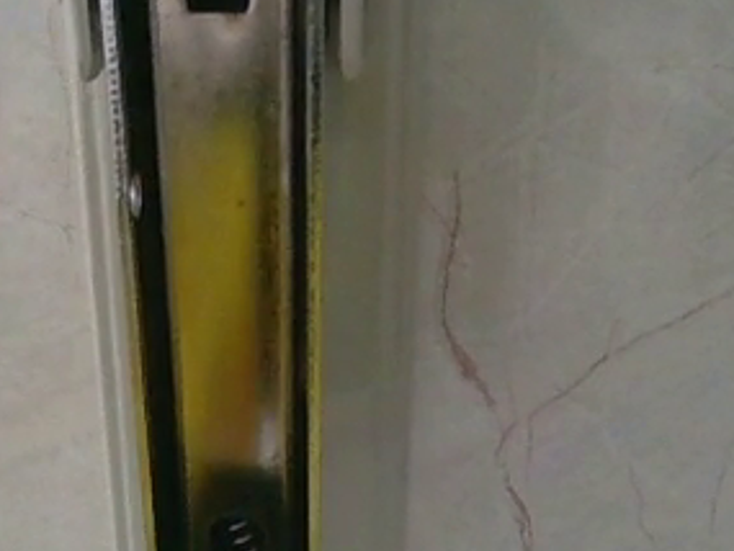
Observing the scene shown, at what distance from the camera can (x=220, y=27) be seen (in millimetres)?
71

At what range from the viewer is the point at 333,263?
0.357 ft

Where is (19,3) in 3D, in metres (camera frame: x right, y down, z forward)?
(-0.035, -0.027, 0.098)

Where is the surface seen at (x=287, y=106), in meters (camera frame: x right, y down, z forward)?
(-0.006, -0.012, 0.074)

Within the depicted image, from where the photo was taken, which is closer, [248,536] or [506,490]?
[248,536]

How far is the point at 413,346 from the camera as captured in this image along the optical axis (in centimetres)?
11.6

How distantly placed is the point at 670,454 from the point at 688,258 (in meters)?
0.025

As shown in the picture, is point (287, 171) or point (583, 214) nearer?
point (287, 171)

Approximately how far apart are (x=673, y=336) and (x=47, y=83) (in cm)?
7.3

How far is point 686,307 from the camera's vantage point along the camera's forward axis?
0.114 metres

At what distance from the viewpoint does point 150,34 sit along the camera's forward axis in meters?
0.071

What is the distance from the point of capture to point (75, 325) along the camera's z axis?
115 millimetres

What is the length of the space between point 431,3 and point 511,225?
0.025 meters

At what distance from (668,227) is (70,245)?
6.4 cm

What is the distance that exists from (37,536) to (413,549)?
0.050 m

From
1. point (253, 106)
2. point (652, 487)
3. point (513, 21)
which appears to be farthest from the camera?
point (652, 487)

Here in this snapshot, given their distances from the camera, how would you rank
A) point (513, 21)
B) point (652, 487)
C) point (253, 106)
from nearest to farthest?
point (253, 106)
point (513, 21)
point (652, 487)

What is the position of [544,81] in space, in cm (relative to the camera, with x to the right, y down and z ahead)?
(1.7, -1.9, 10.2)

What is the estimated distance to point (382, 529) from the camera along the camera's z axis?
12.8cm

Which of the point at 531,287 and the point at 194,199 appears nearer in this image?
the point at 194,199

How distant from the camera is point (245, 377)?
83 millimetres

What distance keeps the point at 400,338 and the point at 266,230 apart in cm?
4.0

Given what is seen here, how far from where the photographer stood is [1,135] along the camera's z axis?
10.4 cm
